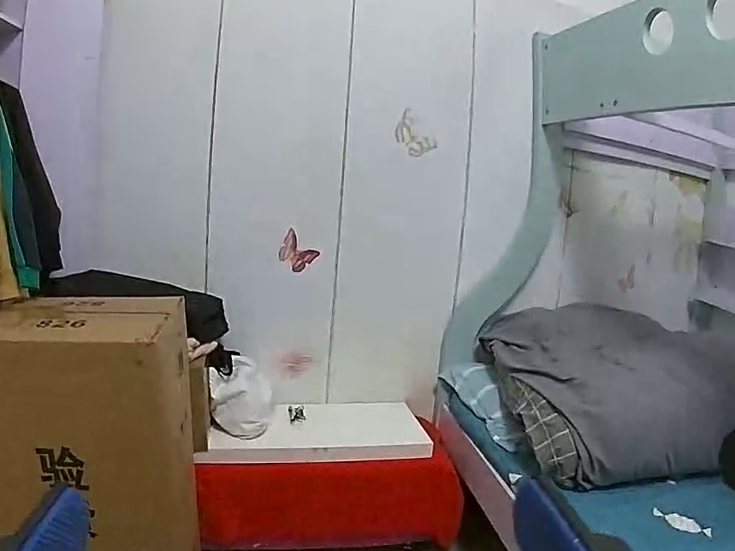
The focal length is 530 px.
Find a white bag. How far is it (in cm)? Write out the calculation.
Position in the image: (244, 399)
Edges: (238, 355), (245, 438)
Span in the image = √((245 - 238)² + (438 - 355)²) = 83 px
True span ≈ 24.1 cm
Distance = focal length · true span / span in the image = 530 · 24.1 / 83 = 153.9 cm
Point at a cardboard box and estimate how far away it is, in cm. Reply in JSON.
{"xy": [73, 392], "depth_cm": 88.8}
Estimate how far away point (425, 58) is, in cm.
141.6
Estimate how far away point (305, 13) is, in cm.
135.7
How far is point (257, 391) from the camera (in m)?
1.473
